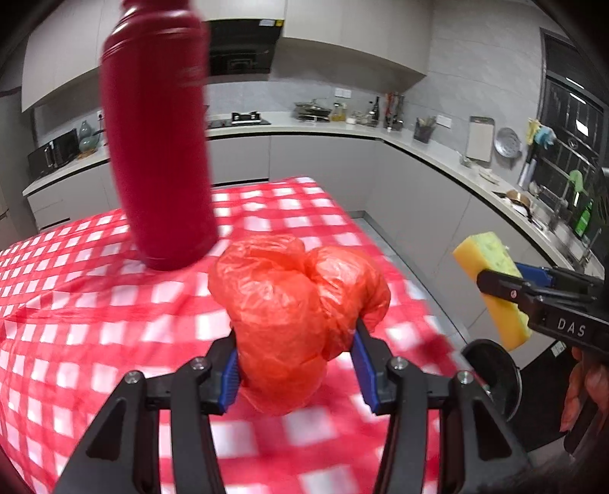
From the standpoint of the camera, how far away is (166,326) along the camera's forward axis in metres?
0.196

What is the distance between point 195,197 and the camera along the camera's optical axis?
255 mm

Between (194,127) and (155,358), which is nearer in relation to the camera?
(155,358)

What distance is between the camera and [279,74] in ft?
5.137

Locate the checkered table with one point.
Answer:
(76,323)

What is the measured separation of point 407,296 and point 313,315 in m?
0.215

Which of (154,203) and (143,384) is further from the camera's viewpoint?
(154,203)

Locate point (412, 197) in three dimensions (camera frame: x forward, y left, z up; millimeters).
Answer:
(1473, -745, 352)

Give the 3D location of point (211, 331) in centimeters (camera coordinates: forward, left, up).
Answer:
(20.2, 9.0, -8.2)

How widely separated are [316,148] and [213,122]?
766 mm

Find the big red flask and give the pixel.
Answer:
(160,152)

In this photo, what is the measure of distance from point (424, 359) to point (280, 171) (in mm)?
1567

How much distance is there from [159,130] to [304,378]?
0.804 ft

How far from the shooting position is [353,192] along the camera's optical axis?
6.296 ft

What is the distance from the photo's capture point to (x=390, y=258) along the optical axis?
1.699m

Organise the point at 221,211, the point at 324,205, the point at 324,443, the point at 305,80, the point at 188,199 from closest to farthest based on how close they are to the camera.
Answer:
the point at 324,443 < the point at 188,199 < the point at 221,211 < the point at 324,205 < the point at 305,80

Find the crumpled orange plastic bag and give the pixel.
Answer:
(297, 304)

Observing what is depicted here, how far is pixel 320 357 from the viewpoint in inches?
3.69

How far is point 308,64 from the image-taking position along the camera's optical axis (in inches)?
61.48

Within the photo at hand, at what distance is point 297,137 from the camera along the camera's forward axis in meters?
1.466
